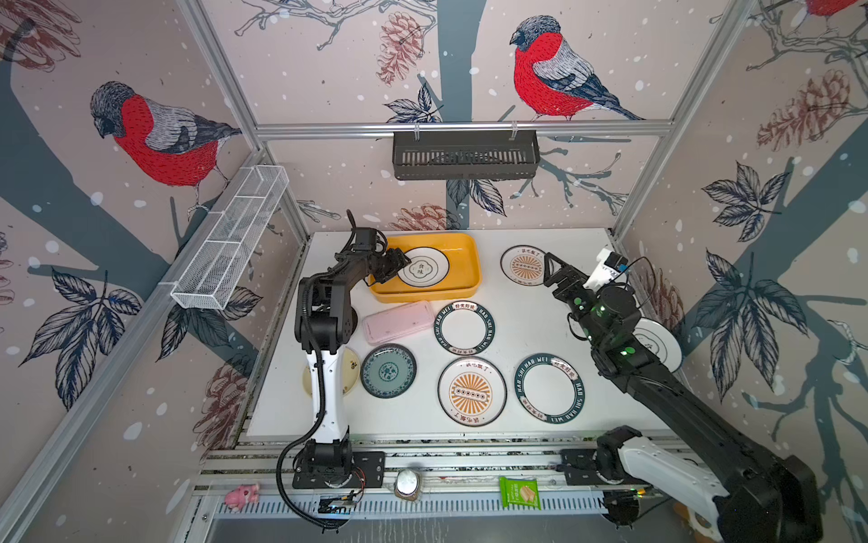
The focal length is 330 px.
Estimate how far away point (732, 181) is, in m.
0.751
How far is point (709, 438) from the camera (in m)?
0.448
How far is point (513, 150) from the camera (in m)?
0.956
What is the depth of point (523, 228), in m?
1.234
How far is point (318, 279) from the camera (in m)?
0.644
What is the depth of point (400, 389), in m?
0.853
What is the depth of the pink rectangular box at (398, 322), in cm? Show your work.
Opposite edges: (364, 335), (432, 310)
Actual size ≈ 20.7 cm
Size in the image = √((432 - 364)² + (335 - 310)²) = 72 px
Distance = focal length × actual size / size in the image = 330 × 20.7 / 72 = 94.9 cm
